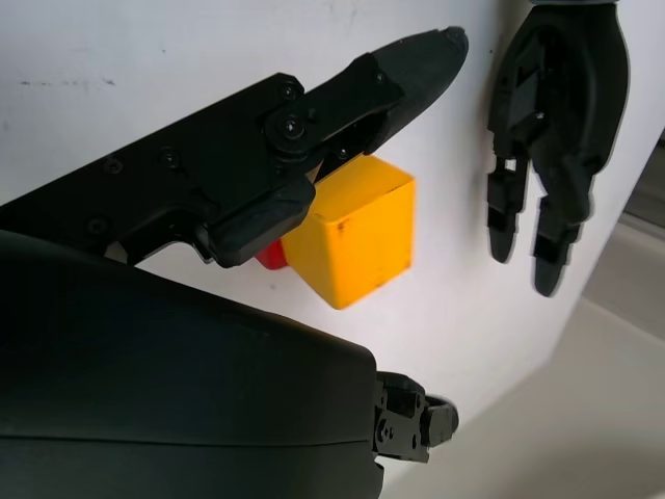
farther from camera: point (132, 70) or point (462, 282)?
point (462, 282)
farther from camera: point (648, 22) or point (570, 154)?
point (648, 22)
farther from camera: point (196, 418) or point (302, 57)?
point (302, 57)
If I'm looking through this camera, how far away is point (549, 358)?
931 mm
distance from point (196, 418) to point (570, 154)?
237 mm
